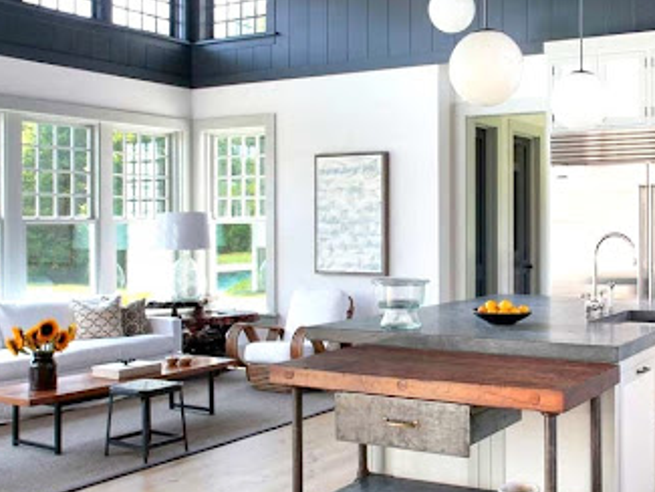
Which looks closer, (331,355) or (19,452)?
(331,355)

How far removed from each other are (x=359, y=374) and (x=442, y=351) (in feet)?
1.80

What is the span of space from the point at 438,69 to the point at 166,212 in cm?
290

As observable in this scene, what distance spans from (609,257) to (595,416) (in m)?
3.37

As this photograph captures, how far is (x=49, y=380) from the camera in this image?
582 cm

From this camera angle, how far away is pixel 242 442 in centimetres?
587

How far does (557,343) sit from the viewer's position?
3.46 m

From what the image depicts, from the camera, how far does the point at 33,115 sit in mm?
7934

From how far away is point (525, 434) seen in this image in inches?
144

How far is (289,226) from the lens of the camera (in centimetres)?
873

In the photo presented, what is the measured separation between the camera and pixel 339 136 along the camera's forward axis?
8.40 meters

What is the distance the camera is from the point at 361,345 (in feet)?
13.0

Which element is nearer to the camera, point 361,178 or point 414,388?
point 414,388

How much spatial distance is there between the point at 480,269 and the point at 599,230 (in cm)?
210

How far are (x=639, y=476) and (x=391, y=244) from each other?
4560mm

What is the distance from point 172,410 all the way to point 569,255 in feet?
9.83

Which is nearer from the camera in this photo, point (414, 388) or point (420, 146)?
point (414, 388)

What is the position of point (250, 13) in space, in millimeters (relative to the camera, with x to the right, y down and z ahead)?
(-704, -2180, 9076)

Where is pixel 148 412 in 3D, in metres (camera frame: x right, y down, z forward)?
(-0.98, 0.92, 5.42)

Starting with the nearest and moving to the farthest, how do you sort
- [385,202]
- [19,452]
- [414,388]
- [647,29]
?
[414,388] → [19,452] → [647,29] → [385,202]

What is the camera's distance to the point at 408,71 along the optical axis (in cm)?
797

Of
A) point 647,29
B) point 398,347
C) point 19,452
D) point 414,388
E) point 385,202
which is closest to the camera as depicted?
point 414,388

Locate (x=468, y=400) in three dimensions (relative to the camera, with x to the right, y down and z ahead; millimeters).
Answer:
(452, 494, 3015)
